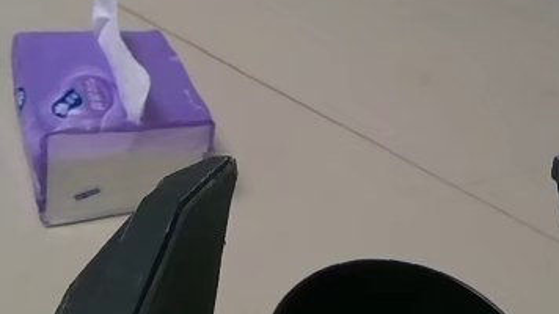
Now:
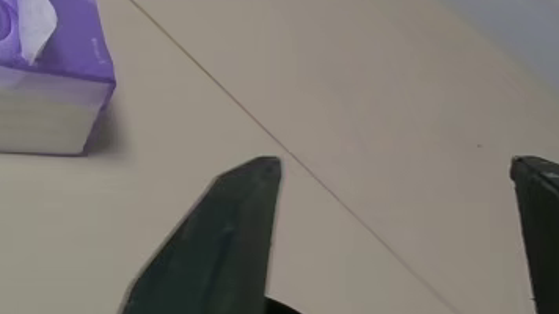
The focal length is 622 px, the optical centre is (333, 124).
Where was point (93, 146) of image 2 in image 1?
hidden
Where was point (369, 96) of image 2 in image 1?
[456, 83]
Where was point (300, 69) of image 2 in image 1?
[382, 75]
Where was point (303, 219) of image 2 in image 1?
[421, 209]
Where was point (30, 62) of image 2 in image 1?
[137, 122]
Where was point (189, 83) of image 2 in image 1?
[281, 114]
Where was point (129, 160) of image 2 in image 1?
[245, 194]
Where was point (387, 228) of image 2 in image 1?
[506, 200]
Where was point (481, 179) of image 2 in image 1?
out of view
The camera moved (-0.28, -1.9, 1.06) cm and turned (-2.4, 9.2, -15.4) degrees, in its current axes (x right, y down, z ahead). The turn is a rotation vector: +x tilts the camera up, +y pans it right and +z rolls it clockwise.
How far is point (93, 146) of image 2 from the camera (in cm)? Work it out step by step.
Match in image 1: hidden, so can't triangulate
Depth: about 37.8 cm
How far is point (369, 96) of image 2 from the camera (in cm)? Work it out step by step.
Match in image 1: (456, 83)
Lens distortion: small
With the camera's turn undone = (456, 83) rotated by (2.4, -9.2, 15.4) degrees = (366, 78)
Parallax in y = 78 - 96 = -18 px
Pixels from centre = 78 - 124 = -46 px
Depth = (focal length * move down - pixels from centre * move ahead) / parallax = (622 * (-1.9) - (-46) * 1.06) / (-18) = (-1181.8 - (-48.76)) / (-18) = -1133.04 / (-18) = 62.9 cm
